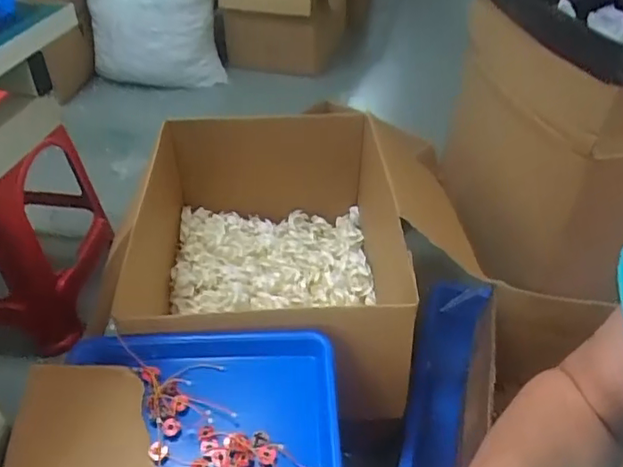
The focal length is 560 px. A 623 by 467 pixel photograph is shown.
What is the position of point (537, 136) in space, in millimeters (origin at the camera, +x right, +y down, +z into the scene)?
(566, -242, 1417)

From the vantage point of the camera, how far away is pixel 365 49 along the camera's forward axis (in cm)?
235.0

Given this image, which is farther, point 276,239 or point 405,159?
point 405,159

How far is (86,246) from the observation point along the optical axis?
4.214 feet

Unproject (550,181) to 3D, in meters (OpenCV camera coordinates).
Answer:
(0.630, -0.138, 1.496)

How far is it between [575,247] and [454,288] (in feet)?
0.757

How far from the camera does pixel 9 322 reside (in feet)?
3.565

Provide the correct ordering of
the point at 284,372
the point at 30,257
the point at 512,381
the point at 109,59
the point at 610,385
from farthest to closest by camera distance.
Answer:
the point at 109,59
the point at 30,257
the point at 512,381
the point at 284,372
the point at 610,385

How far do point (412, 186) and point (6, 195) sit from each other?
95.6 centimetres

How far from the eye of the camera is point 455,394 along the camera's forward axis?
1033 mm

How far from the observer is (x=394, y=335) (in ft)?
2.495

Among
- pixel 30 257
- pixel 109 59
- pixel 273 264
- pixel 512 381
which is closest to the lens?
pixel 512 381

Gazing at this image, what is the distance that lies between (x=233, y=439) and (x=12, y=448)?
0.235 metres

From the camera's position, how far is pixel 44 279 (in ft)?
3.415

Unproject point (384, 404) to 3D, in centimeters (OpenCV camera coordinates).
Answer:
(10.4, 24.5, 80.3)

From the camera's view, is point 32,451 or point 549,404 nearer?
point 549,404

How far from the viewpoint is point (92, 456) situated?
601mm

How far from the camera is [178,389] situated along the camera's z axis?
0.670 m

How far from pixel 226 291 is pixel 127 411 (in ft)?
1.427

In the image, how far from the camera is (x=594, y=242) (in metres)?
1.056

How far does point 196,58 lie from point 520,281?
4.370ft

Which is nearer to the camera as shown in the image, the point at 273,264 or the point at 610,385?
the point at 610,385

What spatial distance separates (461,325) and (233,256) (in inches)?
18.59
